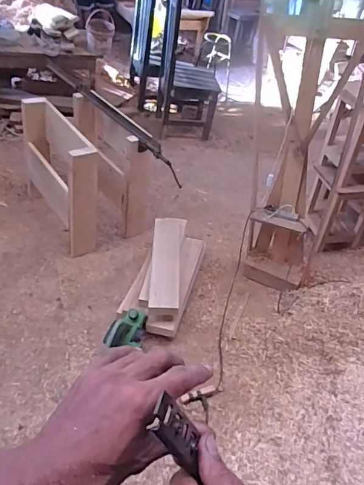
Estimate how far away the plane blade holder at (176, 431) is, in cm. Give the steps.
Opposite edges: (164, 391), (198, 482)
Physical span ~ 7.7 cm
Apparent span = sqrt((198 - 164)**2 + (482 - 391)**2) = 97 px
Focal length ~ 420 px
Distance from the camera = focal length * physical span / apparent span = 420 * 7.7 / 97 = 33.3 cm
